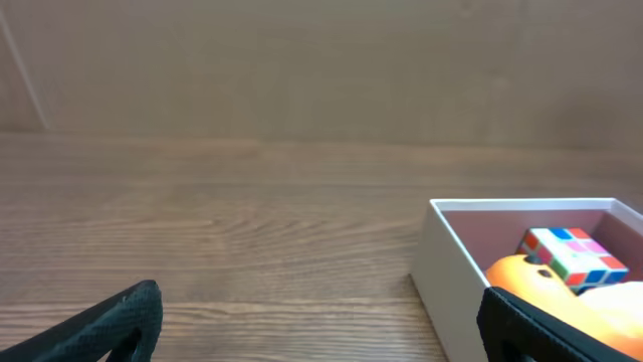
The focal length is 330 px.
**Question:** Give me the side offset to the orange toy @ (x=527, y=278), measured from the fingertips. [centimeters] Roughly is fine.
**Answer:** 16 to the right

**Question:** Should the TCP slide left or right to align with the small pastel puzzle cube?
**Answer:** right

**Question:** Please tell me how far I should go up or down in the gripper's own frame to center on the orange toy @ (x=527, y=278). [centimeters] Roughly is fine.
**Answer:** 10 down

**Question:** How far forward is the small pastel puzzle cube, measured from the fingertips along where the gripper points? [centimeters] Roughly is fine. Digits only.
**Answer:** 17

